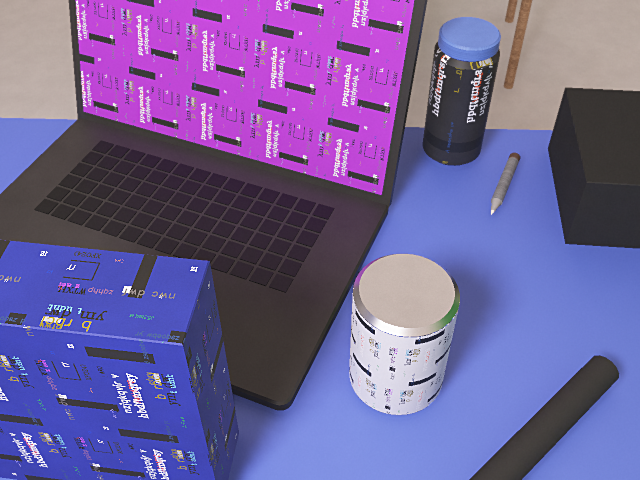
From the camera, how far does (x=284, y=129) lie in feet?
2.334

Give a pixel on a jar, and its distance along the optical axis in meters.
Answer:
[461, 90], 0.689 meters

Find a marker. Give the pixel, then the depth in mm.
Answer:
(504,181), 731 mm

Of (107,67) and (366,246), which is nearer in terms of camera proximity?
(366,246)

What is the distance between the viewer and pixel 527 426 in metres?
0.536

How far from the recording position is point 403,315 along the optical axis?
496 mm

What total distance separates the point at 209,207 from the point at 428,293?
0.902 ft

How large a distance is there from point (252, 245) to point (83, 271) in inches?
10.74

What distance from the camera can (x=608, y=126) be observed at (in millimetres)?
682

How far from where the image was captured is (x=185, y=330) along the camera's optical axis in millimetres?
381

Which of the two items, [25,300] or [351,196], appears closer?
[25,300]

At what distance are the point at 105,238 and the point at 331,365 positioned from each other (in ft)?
0.800

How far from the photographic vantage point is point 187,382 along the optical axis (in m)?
0.401

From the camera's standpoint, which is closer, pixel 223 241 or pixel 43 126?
pixel 223 241

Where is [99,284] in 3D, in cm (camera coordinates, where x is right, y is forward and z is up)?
(-12.0, 40.2, -2.4)

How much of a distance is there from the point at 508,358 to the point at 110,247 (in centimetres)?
36.1

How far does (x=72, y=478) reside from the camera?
20.38 inches

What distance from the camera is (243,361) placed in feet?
1.929

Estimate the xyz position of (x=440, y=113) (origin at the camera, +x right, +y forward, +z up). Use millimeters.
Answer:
(117, 718, 123)
